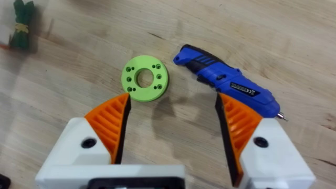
Roughly how far is the screwdriver at pixel (228, 84) from the point at (91, 80) in the actual scene? (Unit: metres)
0.264 meters

How far is the screwdriver at pixel (228, 84) from where the picture was taken? (Unit: metres)
0.324 meters

Compute the depth of the point at (229, 17) in camera coordinates. (Unit: metres)
0.365 meters

What depth would a depth sensor at the camera report for the point at (25, 18)? (Unit: metres)
0.387 meters

Give me the range from the camera to the point at (158, 99). (Unit: metres)
0.372 meters

Distance of the point at (158, 99) relative to the point at (316, 88)? (Unit: metres)
0.291 meters

How far off is the point at (269, 61) from the point at (229, 17)? (Unit: metres)
0.112 meters

Depth estimate for the point at (91, 80), please. (Unit: metres)
0.384 meters

